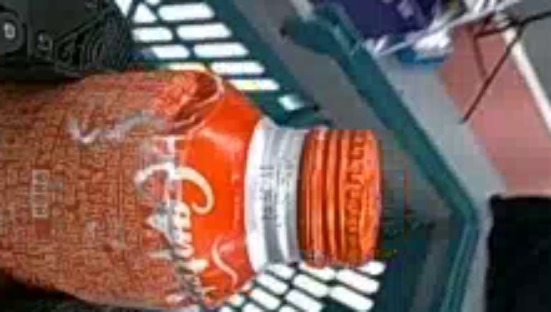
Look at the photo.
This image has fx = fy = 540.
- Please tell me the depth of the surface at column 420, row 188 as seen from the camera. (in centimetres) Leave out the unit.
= 32.6
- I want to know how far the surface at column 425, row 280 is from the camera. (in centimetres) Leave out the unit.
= 32.1
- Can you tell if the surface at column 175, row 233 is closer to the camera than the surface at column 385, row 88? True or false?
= true
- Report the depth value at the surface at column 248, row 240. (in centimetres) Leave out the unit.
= 13.8
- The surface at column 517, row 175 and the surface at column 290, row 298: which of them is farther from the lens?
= surface at column 517, row 175
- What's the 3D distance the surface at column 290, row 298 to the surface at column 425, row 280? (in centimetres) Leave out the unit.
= 11.6
